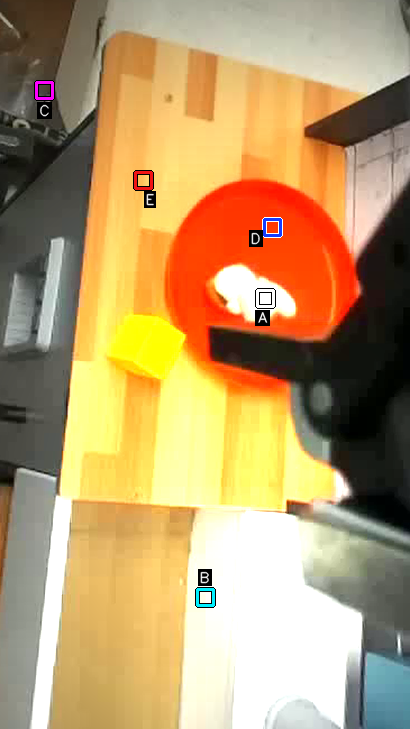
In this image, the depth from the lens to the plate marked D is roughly 73.0 cm.
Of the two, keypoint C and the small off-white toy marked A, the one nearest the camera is the small off-white toy marked A.
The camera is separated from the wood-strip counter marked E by 68.5 cm.
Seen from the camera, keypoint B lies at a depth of 78.4 cm.
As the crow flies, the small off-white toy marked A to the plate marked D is 8.2 cm.
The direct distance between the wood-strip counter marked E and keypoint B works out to 37.9 cm.
